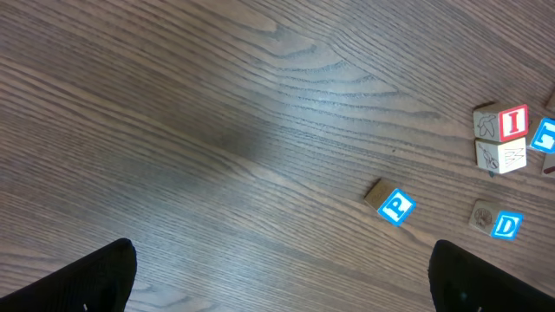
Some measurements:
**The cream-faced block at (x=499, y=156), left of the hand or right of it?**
right

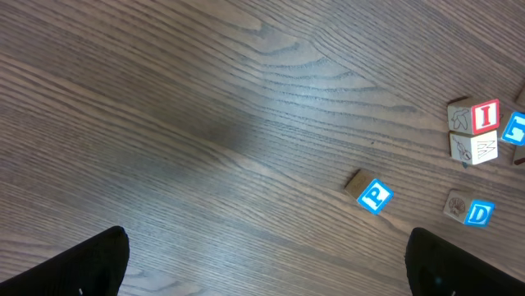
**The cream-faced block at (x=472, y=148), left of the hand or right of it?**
right

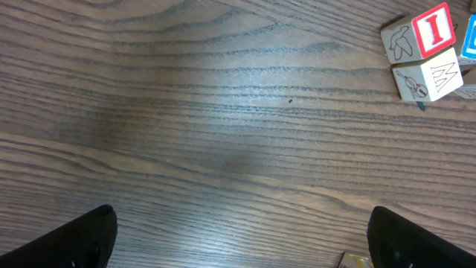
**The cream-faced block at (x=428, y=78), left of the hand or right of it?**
right

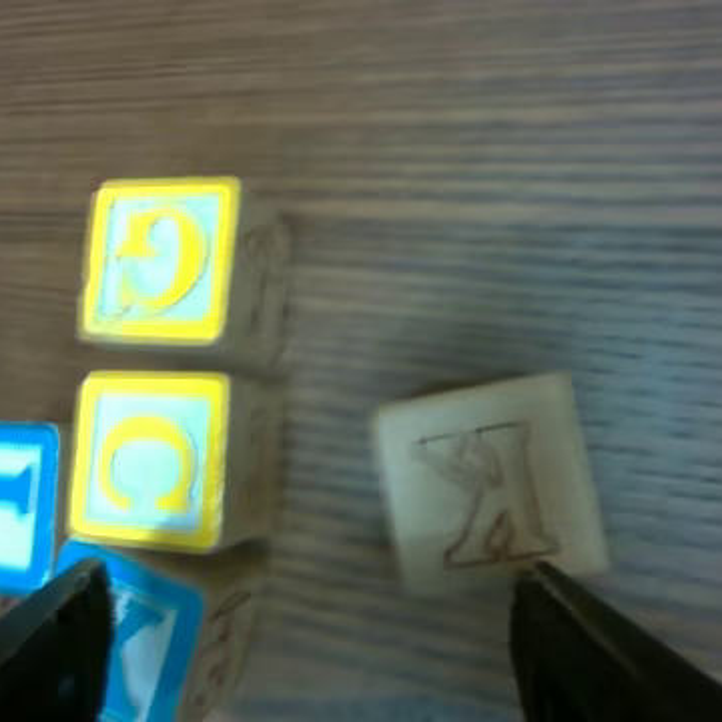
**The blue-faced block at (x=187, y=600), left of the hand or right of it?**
left

